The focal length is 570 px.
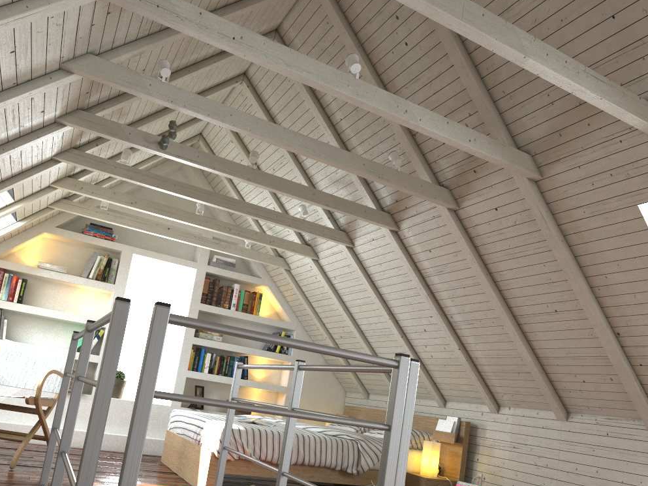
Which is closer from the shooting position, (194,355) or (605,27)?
(605,27)

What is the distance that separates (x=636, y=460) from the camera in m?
3.03

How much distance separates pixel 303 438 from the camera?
376 centimetres

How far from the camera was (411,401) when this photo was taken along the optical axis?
1566 millimetres

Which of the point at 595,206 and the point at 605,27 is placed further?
the point at 595,206

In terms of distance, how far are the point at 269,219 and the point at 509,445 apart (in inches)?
90.8

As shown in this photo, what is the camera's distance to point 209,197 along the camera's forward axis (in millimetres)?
3927

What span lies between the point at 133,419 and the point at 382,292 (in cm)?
335

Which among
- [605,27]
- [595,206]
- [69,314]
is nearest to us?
[605,27]

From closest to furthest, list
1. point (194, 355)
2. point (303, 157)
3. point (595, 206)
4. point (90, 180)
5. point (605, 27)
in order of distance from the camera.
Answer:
point (605, 27) → point (595, 206) → point (303, 157) → point (90, 180) → point (194, 355)

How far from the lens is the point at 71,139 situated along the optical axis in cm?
345

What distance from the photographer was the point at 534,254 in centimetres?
308

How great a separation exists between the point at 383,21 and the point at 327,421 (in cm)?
231

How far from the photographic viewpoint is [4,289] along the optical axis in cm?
481

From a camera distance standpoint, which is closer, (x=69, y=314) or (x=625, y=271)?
(x=625, y=271)

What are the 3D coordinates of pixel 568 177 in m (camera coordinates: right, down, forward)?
(1.12, -0.30, 2.69)

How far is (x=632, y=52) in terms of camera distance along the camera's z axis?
2236 mm

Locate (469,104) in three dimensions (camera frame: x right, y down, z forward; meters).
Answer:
(0.71, -0.67, 2.92)

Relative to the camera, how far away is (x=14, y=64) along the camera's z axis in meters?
2.26

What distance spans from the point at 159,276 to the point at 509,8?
13.7 ft

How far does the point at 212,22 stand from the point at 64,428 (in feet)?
4.91

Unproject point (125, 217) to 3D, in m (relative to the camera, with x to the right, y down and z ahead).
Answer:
(-1.65, -0.21, 4.83)

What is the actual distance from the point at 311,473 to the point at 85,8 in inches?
118
